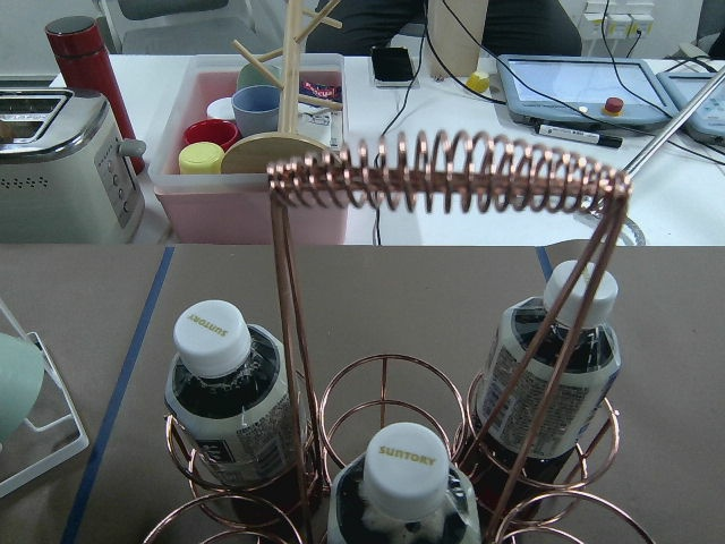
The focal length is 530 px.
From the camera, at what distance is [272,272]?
54.4cm

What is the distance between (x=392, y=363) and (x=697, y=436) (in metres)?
0.254

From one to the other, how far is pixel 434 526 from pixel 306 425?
0.117 m

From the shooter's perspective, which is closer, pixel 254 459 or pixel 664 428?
pixel 254 459

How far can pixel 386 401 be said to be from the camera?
0.380 meters

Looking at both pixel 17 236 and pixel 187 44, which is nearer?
pixel 17 236

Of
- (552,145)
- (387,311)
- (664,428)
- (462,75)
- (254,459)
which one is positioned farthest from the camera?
(462,75)

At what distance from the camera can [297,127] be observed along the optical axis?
0.725 m

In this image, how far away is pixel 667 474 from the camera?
40.4 centimetres

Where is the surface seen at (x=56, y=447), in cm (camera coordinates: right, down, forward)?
(-24.0, 13.4, 41.0)

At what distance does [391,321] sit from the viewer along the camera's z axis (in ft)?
1.650

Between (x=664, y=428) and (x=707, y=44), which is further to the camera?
(x=707, y=44)

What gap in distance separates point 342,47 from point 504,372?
3.527ft

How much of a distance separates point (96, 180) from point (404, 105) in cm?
57.8

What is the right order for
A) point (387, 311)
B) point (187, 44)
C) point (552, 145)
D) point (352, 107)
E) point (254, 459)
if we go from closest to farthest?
point (254, 459) < point (387, 311) < point (552, 145) < point (352, 107) < point (187, 44)

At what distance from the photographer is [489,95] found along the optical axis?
100.8 centimetres

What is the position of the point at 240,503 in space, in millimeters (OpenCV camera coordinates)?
(-76, 143, 329)

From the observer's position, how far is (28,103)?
2.023 feet

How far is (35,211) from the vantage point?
587 mm

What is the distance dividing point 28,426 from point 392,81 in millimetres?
854

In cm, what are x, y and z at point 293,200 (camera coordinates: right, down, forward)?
(-1.9, -2.1, 14.5)

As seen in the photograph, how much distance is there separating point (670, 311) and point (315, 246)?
36.3cm

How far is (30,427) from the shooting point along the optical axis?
16.54 inches
